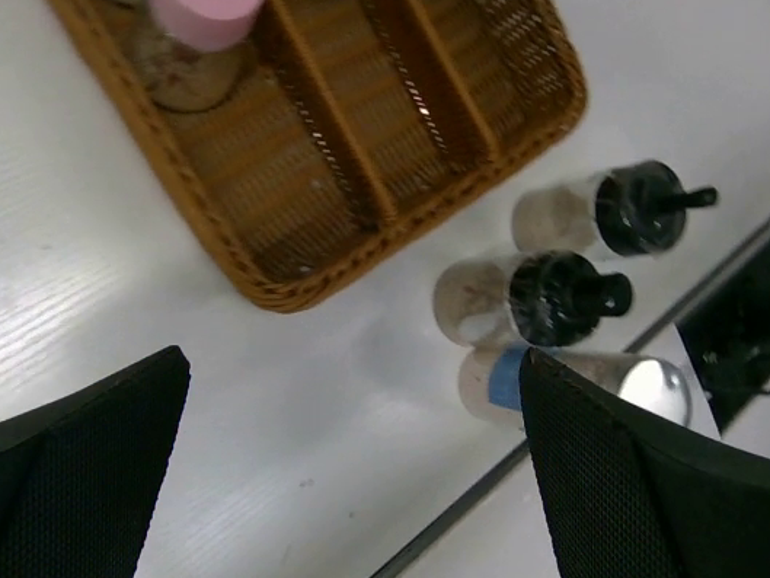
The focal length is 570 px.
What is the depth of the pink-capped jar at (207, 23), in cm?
24.9
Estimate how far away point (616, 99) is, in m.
0.507
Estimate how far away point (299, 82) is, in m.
0.343
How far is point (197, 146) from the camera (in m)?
0.345
